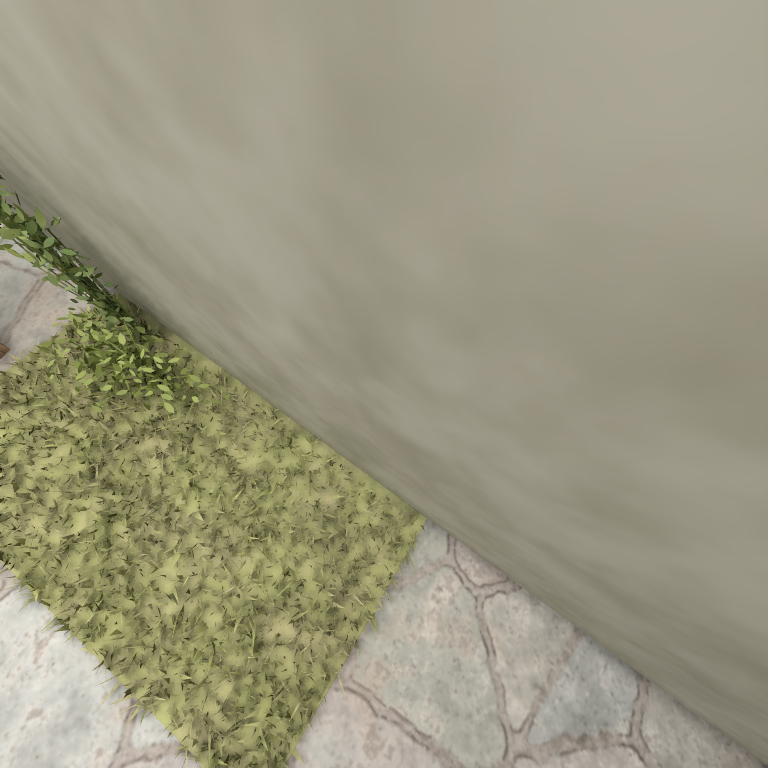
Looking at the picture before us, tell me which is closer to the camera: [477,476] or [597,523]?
[597,523]

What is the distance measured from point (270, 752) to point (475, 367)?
1.001 m

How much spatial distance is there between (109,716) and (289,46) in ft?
3.928

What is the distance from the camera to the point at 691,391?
0.158m

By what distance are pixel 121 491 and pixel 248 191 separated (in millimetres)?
989

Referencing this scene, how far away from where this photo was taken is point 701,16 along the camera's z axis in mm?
81

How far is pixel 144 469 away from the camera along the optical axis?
0.922 meters

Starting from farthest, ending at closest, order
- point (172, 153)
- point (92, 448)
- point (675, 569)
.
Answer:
point (92, 448), point (675, 569), point (172, 153)

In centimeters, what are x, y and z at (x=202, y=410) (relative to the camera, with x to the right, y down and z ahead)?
(-55.9, 8.2, 99.8)

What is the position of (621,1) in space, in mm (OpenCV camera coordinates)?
(63, -101, 86)

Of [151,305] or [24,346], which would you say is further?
[24,346]

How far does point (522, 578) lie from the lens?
31.10 inches

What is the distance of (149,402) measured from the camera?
1000 mm

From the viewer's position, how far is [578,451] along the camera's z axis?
251 millimetres

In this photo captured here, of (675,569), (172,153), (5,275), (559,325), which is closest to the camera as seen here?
(559,325)

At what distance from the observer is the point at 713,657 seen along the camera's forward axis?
16.76 inches

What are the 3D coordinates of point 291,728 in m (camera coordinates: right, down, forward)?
(-0.205, 0.765, 0.720)

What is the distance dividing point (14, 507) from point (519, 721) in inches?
54.75

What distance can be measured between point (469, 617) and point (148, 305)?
1.266 m

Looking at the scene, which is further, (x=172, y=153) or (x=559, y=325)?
(x=172, y=153)

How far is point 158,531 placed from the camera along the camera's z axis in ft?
2.773

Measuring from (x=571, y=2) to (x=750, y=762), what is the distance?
58.79 inches

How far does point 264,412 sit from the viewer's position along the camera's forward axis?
1.005m
